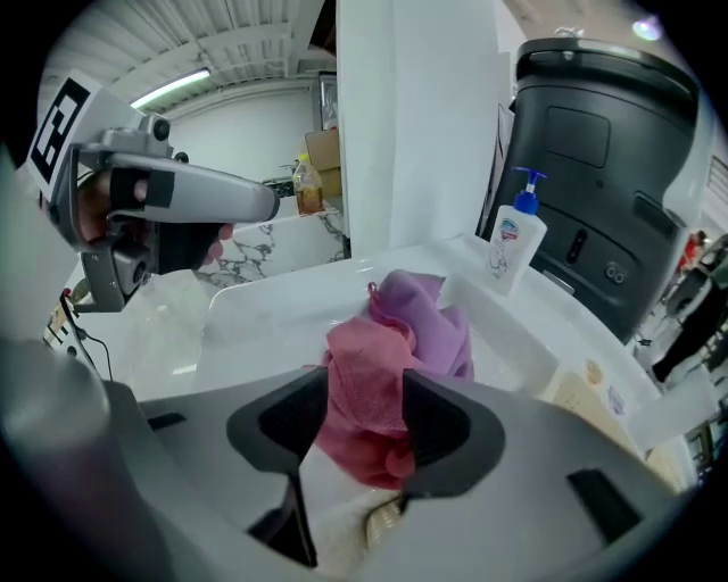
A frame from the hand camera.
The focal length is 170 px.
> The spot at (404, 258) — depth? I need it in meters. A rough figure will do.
0.27 meters.
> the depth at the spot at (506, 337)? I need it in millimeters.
192 millimeters.
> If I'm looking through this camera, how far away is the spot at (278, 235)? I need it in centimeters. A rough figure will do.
42 centimeters.
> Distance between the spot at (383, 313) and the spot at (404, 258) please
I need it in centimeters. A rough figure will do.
11 centimeters.
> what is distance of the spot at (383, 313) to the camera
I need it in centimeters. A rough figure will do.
20 centimeters.
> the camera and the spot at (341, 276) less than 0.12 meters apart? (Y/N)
N.
